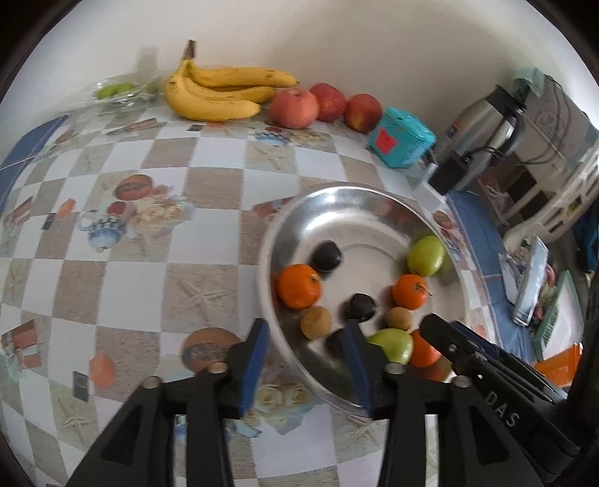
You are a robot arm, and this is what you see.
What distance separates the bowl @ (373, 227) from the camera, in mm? 261
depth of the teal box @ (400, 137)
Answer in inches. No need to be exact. 12
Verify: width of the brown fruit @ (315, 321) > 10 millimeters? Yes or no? yes
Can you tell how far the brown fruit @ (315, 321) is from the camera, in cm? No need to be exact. 17
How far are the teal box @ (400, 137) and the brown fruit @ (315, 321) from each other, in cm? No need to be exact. 30
